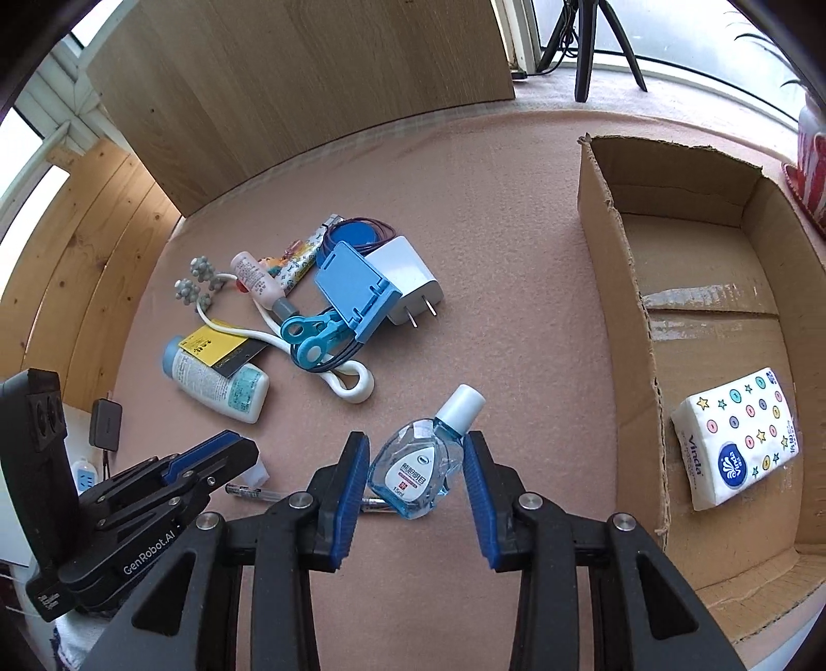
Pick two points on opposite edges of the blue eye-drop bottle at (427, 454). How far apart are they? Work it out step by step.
True size ≈ 5.4 cm
Opposite edges: (387, 502), (480, 394)
Size in the image = sqrt((480 - 387)^2 + (502 - 394)^2) = 143 px
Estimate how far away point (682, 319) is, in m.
0.136
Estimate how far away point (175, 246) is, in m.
0.384
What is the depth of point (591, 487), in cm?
13.1
